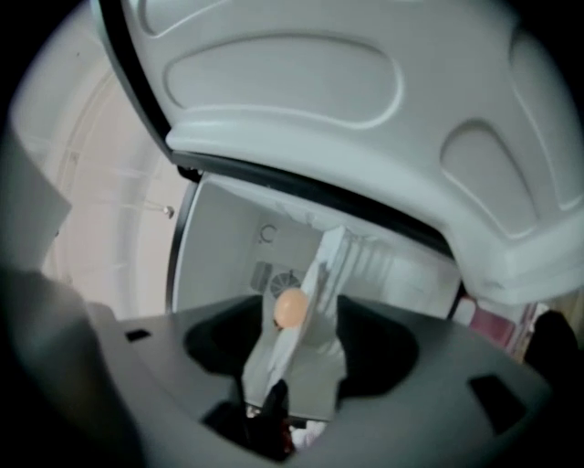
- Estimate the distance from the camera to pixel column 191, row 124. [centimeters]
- Roughly 7.8 cm.
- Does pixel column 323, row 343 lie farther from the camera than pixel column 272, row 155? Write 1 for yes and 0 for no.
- 1
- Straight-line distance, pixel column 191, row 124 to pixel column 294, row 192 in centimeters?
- Roughly 10.4 cm.
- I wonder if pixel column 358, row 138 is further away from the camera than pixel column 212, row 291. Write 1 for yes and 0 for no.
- 0
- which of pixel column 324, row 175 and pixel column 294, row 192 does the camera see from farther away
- Pixel column 294, row 192.
